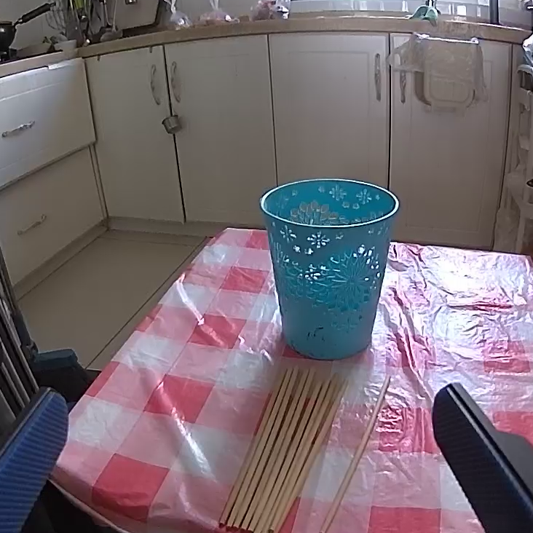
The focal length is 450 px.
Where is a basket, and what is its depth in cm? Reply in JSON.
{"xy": [329, 231], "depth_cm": 37.4}
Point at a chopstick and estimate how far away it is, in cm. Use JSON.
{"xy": [373, 415], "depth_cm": 38.2}
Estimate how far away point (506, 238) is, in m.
1.122
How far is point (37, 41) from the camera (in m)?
1.792
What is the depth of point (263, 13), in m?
1.471
